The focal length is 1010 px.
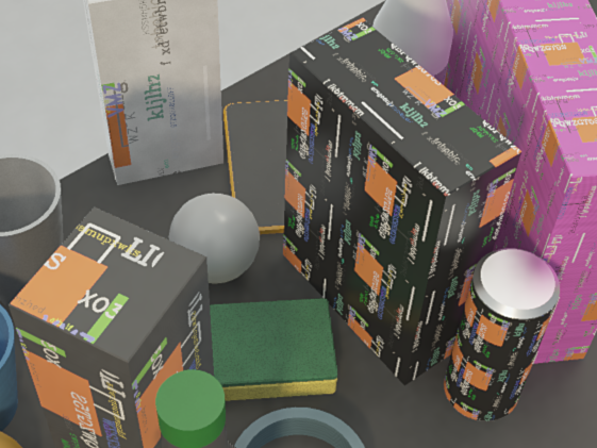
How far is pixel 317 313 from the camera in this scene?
28.38 inches

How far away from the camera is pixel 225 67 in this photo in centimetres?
230.5

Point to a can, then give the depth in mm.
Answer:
(500, 332), 611 mm

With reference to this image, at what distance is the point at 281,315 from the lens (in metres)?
0.72

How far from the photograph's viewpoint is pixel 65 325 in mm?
500

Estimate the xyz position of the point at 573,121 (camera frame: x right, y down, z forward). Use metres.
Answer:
(0.163, -0.061, 0.596)

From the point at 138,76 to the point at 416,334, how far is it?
0.912 feet

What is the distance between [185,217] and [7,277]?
129 millimetres

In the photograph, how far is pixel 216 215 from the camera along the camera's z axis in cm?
72.2

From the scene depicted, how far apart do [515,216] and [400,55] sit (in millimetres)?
137

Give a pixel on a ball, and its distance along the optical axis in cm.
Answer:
(218, 234), 71.8 cm

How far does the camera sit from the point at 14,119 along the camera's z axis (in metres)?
2.18

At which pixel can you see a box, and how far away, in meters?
(388,194), 0.606 meters

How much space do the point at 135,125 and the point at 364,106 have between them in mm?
246

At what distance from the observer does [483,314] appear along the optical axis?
0.61 m

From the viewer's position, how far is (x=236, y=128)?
859 mm

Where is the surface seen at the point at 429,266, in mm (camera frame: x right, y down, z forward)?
(79, 26, 606)
